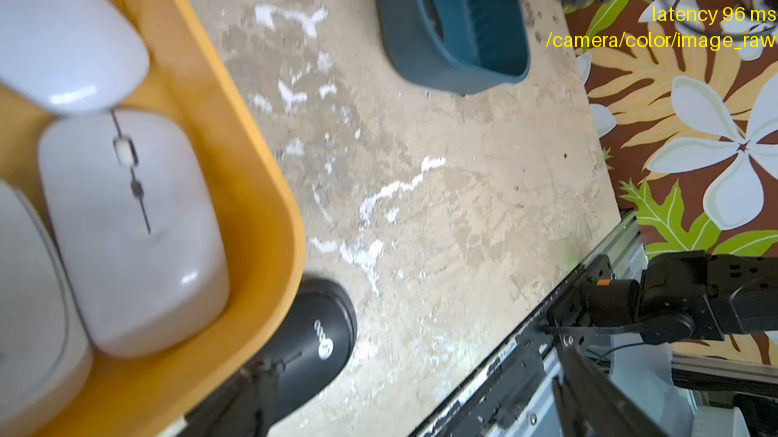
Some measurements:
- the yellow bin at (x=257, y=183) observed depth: 16 centimetres
